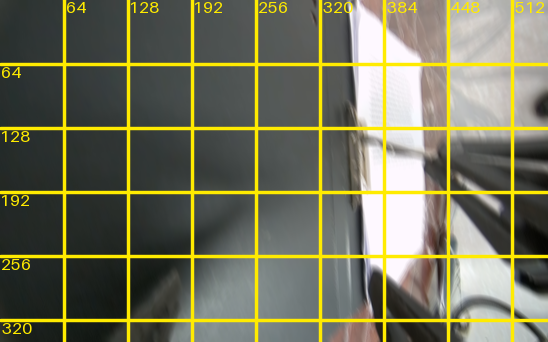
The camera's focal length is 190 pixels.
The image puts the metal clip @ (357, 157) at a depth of 200 millimetres.
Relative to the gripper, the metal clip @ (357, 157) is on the right.
